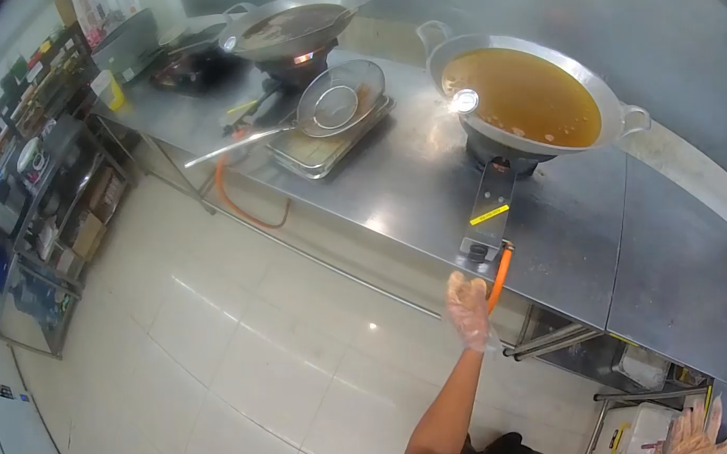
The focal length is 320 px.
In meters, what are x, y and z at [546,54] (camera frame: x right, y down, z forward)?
(0.517, -0.549, 0.764)

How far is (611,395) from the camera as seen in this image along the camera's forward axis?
109.4 centimetres

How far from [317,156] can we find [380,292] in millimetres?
758

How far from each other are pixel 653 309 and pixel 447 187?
71.8 centimetres

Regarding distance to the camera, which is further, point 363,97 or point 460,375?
point 363,97

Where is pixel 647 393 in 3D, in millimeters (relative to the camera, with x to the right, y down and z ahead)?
(1341, 804, 942)

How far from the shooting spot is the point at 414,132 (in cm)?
97.9

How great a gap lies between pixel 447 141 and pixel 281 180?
1.728 feet

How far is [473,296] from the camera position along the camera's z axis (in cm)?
61.4

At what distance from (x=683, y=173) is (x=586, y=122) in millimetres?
860

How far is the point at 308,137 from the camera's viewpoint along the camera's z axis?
0.962m

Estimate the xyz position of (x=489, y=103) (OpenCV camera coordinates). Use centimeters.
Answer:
(28.6, -30.3, 68.8)

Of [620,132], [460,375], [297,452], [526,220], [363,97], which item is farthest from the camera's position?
[297,452]

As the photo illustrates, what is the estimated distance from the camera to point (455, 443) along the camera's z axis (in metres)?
0.392

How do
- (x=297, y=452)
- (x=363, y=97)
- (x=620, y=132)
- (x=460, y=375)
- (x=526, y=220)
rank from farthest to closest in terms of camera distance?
(x=297, y=452), (x=363, y=97), (x=526, y=220), (x=620, y=132), (x=460, y=375)

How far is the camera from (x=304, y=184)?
3.202 feet

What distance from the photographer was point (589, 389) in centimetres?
117.6

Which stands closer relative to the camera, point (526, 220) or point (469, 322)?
point (469, 322)

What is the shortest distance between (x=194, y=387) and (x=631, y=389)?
2307 mm

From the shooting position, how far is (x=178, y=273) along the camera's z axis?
220.3 cm

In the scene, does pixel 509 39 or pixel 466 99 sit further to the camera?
pixel 509 39

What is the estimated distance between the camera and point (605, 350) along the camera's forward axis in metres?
1.141

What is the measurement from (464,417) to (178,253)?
2.394m
